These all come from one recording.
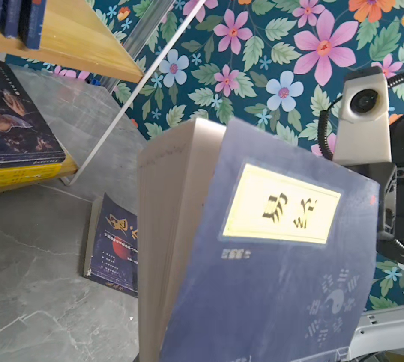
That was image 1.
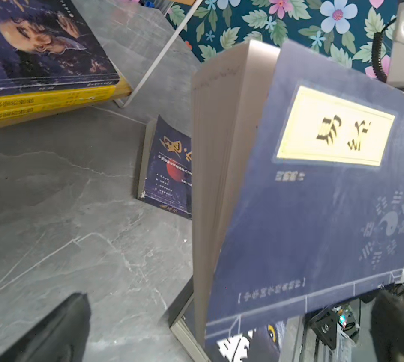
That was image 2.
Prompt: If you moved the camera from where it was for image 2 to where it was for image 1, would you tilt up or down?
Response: Up

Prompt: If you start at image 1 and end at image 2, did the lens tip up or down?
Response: Down

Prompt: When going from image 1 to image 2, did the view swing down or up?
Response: Down

